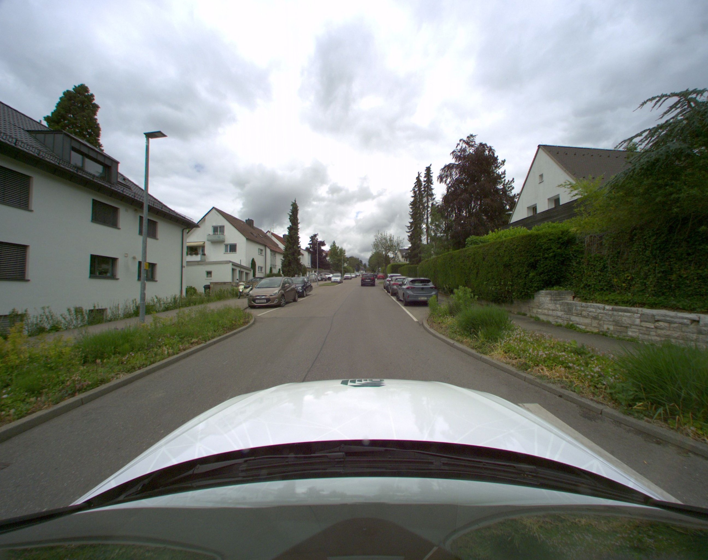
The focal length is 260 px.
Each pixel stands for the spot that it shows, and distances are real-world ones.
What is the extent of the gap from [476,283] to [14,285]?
18762 mm

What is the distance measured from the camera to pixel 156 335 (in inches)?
227

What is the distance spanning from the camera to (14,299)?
10140 millimetres

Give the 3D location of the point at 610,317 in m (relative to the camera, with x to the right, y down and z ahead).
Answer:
(6.03, 0.91, 6.35)

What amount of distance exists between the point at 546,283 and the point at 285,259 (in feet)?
121

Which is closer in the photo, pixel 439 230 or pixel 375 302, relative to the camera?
pixel 375 302

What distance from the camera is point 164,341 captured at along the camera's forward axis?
5633 millimetres

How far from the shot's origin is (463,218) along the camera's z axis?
3319cm

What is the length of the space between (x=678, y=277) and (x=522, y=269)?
340 centimetres

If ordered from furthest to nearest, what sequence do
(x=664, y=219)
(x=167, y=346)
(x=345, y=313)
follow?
(x=345, y=313), (x=664, y=219), (x=167, y=346)

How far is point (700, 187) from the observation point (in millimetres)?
4920

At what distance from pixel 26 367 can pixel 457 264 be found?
49.3 ft

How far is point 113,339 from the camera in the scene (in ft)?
17.0

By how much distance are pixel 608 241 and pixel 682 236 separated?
1.34m

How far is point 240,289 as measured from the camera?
18.3 meters

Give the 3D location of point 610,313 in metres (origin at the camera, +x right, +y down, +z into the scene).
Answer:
(6.04, 0.83, 6.36)

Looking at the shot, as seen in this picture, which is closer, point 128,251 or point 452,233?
point 128,251

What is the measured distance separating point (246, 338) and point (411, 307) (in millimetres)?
7870

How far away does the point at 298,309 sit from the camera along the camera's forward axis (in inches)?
476

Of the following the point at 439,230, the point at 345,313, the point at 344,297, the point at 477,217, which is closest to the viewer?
the point at 345,313

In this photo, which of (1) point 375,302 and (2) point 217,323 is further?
(1) point 375,302

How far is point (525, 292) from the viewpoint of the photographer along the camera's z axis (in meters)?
8.95

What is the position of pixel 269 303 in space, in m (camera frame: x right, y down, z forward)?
(-4.48, 1.25, 13.30)
